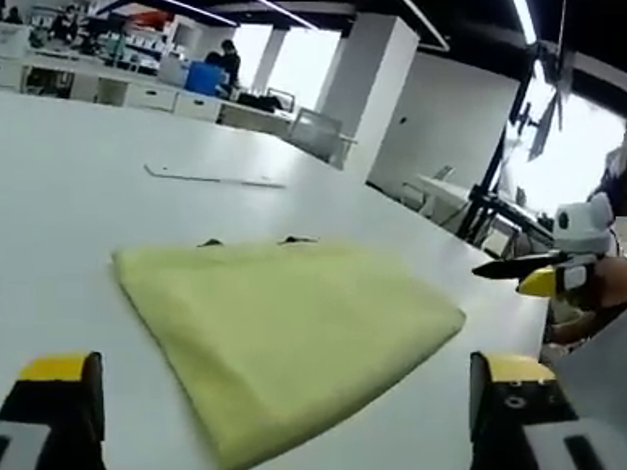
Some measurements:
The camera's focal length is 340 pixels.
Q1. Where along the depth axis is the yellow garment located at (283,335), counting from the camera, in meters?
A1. The camera is 0.265 meters from the yellow garment located at (283,335).

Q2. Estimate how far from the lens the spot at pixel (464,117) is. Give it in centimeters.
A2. Roughly 454.8 centimeters.

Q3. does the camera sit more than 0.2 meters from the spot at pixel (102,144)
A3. Yep

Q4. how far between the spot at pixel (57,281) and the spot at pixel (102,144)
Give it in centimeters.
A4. Around 42.7 centimeters, point to point.

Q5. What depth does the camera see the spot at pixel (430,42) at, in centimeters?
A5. Maybe 445.8 centimeters.

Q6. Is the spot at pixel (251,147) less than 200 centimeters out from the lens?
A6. Yep

